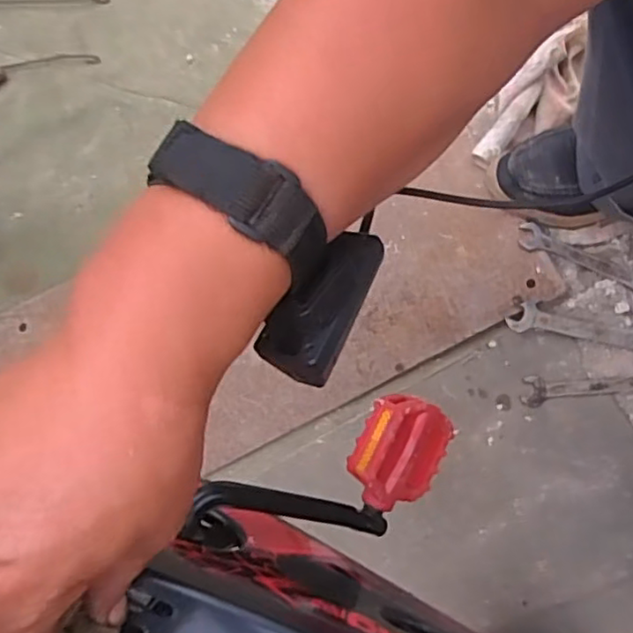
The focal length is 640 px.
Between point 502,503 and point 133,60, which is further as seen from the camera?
point 133,60

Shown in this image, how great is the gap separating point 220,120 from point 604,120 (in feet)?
1.213

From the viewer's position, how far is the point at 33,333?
28.50 inches

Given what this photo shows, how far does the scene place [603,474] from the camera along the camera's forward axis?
0.600 meters

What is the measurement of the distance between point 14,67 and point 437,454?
0.721m

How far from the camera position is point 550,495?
60.7 cm

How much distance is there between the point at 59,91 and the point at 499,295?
578mm

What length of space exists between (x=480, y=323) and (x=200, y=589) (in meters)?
0.423

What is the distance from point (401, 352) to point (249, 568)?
34.7cm

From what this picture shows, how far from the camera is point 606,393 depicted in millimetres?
619

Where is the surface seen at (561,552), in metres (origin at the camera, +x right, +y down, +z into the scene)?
(0.237, 0.226, 0.592)

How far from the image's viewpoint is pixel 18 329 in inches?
28.93

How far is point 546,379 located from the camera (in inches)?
25.03

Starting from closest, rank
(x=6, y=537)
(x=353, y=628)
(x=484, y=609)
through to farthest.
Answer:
(x=6, y=537)
(x=353, y=628)
(x=484, y=609)

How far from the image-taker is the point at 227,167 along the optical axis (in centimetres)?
22.2

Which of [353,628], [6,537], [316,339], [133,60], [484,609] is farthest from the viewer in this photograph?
[133,60]

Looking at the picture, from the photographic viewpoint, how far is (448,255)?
0.672m

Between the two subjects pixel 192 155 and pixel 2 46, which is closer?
pixel 192 155

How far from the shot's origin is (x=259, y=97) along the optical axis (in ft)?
0.747

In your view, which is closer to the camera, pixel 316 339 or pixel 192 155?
pixel 192 155

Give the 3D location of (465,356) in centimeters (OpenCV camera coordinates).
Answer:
(15.9, 4.1, 65.1)

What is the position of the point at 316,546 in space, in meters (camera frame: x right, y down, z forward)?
(0.004, 0.149, 0.428)

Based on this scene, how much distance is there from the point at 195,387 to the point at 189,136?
0.087 metres
